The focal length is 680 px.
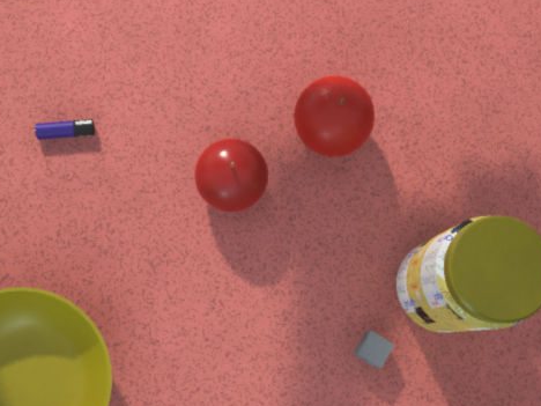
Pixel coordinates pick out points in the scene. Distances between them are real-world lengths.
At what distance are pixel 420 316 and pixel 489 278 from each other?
10.7 cm

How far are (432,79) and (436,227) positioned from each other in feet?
0.47

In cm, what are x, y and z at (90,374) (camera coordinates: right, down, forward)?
(-15.0, 14.2, 56.0)

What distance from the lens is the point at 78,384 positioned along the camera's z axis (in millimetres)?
565

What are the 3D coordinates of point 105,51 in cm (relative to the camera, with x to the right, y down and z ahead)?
(-15.2, -14.0, 63.4)

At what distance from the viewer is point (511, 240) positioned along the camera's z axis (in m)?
0.48

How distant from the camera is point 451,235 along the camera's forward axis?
49.6 cm

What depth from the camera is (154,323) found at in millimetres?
585

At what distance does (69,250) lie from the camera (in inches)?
23.36

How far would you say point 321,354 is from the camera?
1.935 ft

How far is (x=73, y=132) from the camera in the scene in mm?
604

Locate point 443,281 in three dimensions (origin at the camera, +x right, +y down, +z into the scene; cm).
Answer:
(12.3, 5.6, 48.7)

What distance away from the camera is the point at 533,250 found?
0.48 m

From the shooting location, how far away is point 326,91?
1.885 ft
